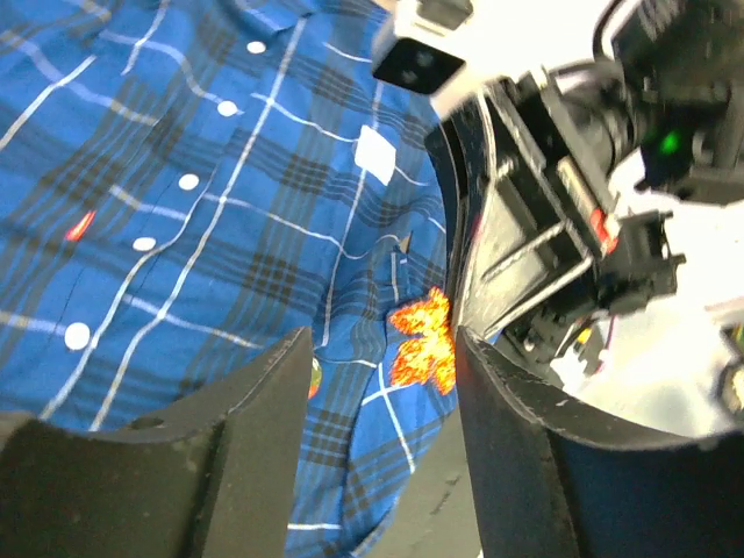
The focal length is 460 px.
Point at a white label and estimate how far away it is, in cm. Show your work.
Location: (376, 151)
Edge pixels: (358, 142), (394, 168)
Apparent size = √((394 - 358)² + (168 - 142)²) = 44 px
True size ≈ 4.5 cm
Distance = focal length × true size / apparent size = 460 × 4.5 / 44 = 47.0 cm
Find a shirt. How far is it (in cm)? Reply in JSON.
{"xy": [215, 180], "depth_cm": 36.1}
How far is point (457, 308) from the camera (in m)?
0.208
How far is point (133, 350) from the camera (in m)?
0.291
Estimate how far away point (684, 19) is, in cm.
20.4
